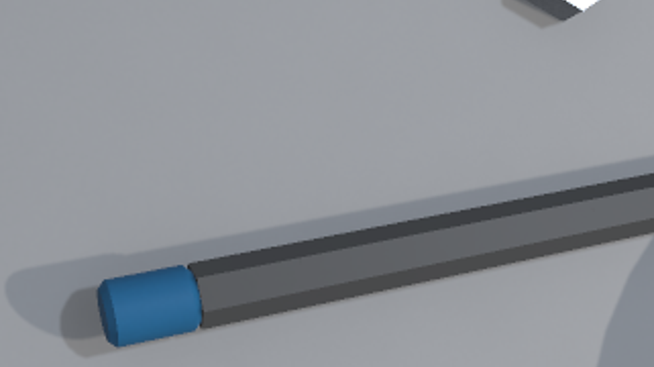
Taking depth into account, what's the distance between the pencil at (x=445, y=245) and the surface at (x=294, y=153)? 2.6 centimeters.
Tell me the distance between the camera and the surface at (x=294, y=153). 17.3 centimeters.
Estimate the camera's range to the surface at (x=186, y=123). 16.9 centimeters.
Any idea how far the surface at (x=388, y=45) is from the surface at (x=339, y=365)? 4.8 centimeters.
